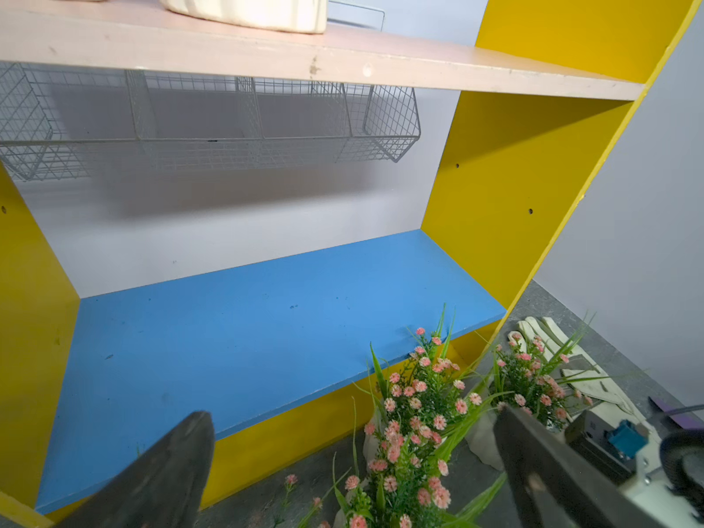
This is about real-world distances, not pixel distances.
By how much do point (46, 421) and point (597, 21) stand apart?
0.568 meters

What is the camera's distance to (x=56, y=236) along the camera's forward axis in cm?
44.3

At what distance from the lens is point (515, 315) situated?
614 millimetres

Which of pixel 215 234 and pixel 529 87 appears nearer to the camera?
pixel 529 87

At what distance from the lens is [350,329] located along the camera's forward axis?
0.352 m

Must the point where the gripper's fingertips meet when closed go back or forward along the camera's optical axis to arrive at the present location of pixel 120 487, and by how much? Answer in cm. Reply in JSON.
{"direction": "back", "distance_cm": 3.2}

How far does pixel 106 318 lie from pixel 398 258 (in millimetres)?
377

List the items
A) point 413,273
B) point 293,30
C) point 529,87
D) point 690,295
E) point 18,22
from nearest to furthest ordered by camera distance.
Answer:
point 18,22 → point 293,30 → point 529,87 → point 413,273 → point 690,295

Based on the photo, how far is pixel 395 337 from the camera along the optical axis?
1.154 ft

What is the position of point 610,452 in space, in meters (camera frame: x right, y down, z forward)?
(0.160, 0.110, 0.186)

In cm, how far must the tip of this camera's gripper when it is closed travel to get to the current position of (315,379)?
21.6

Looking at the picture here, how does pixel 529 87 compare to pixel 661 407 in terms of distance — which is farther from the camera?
pixel 661 407

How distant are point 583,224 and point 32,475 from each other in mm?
844

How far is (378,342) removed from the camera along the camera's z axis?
34.3cm

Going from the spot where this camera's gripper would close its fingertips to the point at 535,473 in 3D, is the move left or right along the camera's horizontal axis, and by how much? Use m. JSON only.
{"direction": "right", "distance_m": 0.049}

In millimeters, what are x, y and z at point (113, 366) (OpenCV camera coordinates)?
(-231, 92, 286)

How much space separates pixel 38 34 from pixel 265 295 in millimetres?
307

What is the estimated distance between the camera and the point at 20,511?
0.646ft

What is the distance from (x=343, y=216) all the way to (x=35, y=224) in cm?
48.4

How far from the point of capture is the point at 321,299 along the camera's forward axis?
0.381 meters

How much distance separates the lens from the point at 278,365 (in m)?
0.307

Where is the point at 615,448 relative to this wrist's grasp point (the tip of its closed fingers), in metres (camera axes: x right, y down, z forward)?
(0.166, 0.059, 0.093)

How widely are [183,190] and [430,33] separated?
488 millimetres

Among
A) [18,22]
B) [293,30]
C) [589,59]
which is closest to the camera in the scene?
[18,22]

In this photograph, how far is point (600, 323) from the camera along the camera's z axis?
1.996 ft

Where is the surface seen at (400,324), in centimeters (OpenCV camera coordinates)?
(6.0, 6.9, 36.8)

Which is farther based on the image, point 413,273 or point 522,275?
point 413,273
